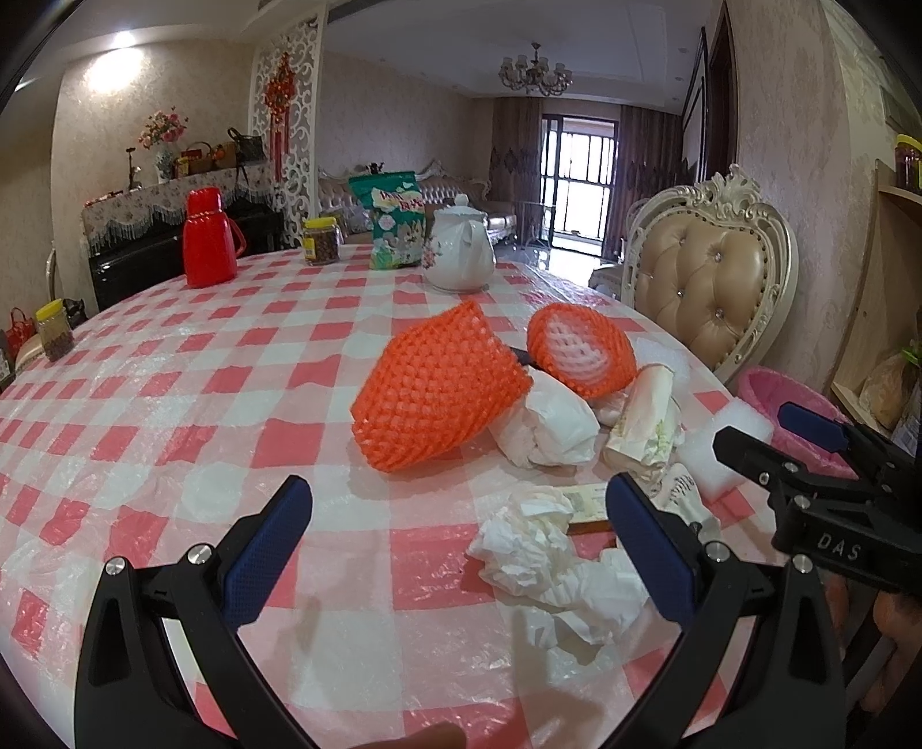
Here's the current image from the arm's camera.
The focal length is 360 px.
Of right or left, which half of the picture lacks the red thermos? Right.
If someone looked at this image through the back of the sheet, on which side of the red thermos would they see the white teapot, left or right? Left.
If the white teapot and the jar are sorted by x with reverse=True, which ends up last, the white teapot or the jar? The jar.
